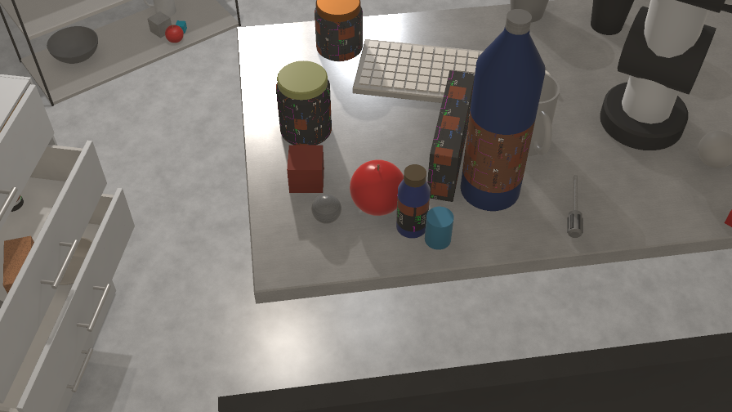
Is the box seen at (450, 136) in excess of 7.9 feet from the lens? nope
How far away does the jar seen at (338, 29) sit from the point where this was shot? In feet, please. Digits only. 4.5
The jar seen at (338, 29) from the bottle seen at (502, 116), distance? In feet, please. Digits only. 1.3
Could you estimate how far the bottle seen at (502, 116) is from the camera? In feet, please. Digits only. 3.5
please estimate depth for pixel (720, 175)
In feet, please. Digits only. 4.2
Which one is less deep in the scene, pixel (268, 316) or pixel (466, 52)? pixel (466, 52)
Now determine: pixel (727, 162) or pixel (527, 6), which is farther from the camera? pixel (527, 6)
